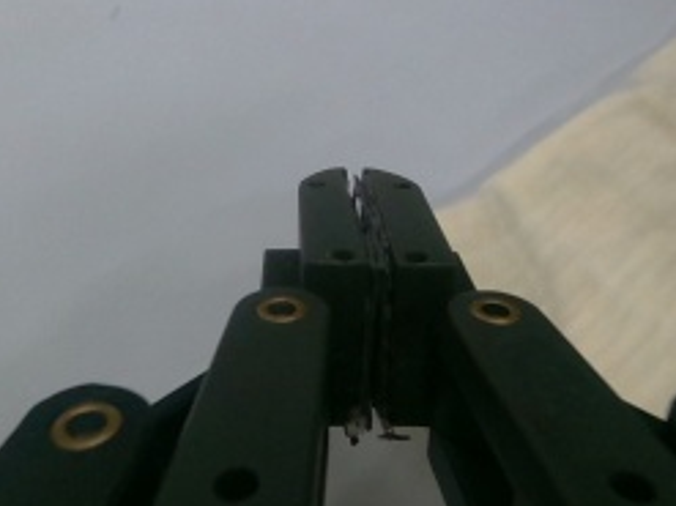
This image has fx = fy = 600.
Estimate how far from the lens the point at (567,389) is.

66 mm.

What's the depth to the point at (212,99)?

174 mm.

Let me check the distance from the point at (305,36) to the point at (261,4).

22 mm.

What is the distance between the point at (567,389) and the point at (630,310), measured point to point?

95 mm.

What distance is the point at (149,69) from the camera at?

177 mm.

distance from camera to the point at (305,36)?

196 mm.

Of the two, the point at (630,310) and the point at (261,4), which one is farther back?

The point at (261,4).

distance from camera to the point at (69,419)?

62 mm.

